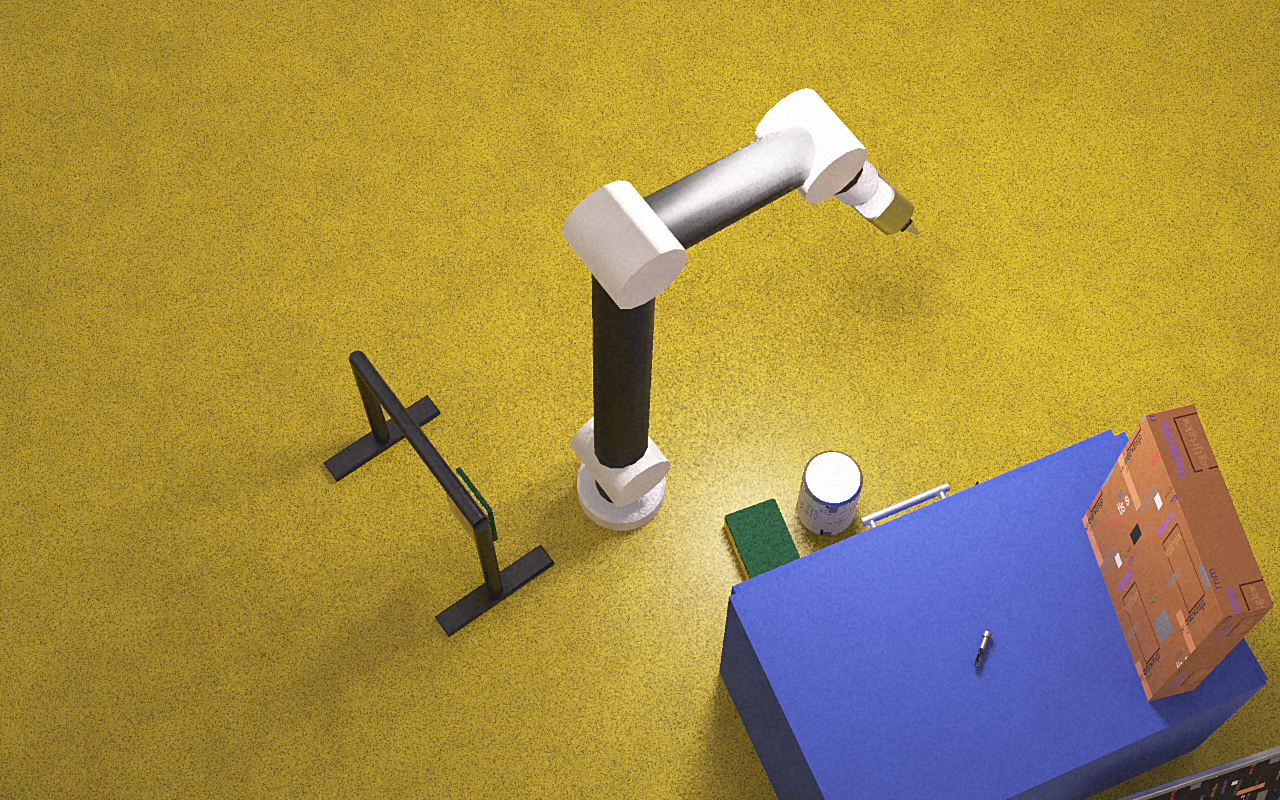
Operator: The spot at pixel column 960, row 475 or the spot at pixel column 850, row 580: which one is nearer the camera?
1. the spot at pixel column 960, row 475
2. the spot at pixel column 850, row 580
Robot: 2
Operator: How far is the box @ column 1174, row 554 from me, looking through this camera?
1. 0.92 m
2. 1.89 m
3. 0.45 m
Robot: 2
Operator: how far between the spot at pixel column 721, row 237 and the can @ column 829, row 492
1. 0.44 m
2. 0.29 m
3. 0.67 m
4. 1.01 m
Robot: 1
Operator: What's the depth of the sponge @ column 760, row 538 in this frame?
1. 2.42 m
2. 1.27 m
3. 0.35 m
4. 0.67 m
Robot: 1
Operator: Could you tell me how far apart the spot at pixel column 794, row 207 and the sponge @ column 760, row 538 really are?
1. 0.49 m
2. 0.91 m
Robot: 1
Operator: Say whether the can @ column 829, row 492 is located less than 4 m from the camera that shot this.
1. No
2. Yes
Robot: 2
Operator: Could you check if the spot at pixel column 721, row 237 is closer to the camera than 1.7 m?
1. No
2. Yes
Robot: 1
